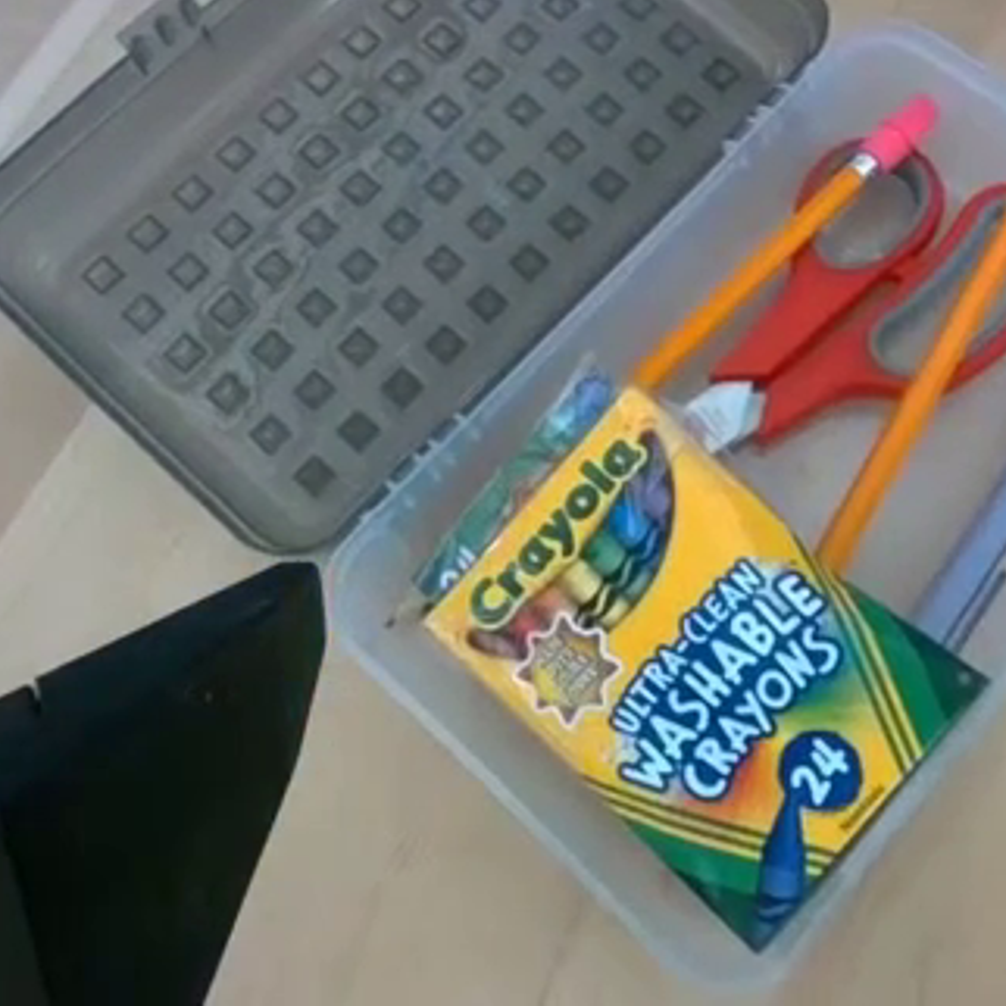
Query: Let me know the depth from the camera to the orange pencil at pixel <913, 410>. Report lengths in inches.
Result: ~9.6 inches
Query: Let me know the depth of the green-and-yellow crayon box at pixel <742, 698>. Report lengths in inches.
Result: ~8.0 inches
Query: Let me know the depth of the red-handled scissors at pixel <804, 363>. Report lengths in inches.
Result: ~10.6 inches
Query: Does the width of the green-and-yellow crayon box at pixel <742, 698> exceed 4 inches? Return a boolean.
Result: false
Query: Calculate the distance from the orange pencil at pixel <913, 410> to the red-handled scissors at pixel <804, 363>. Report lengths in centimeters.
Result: ~3.6 centimeters
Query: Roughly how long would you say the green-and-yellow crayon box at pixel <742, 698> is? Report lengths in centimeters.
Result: ~9.6 centimeters
